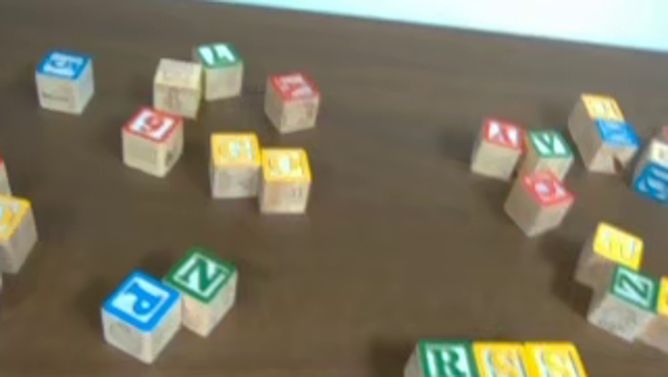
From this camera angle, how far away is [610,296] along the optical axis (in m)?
0.411

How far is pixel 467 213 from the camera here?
483mm

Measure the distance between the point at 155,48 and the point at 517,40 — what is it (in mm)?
352

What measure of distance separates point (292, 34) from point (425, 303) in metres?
0.303

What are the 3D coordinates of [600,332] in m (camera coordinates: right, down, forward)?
(0.168, 0.091, 0.424)

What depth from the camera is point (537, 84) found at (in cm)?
62.5

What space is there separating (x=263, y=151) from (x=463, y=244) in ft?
0.488

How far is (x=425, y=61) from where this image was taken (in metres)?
0.618

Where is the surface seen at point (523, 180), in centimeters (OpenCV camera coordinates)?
(13.3, -0.6, 47.4)

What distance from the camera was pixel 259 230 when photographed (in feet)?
1.436

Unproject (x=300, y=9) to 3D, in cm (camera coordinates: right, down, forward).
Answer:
(-3.2, -17.0, 64.8)

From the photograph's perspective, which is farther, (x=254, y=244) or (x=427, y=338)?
(x=254, y=244)

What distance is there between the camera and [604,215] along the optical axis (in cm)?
50.7

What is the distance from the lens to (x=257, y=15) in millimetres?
625

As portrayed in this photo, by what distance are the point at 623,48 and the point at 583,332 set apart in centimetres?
39.5

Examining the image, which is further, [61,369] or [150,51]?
[150,51]

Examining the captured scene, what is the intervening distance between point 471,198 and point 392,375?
0.168m

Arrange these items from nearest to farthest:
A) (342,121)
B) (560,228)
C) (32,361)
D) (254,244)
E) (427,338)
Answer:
(32,361), (427,338), (254,244), (560,228), (342,121)

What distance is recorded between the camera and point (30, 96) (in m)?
0.492

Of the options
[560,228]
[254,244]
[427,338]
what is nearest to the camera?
[427,338]

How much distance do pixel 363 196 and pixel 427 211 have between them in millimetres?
47

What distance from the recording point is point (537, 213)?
18.27 inches

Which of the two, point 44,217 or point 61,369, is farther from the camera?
point 44,217
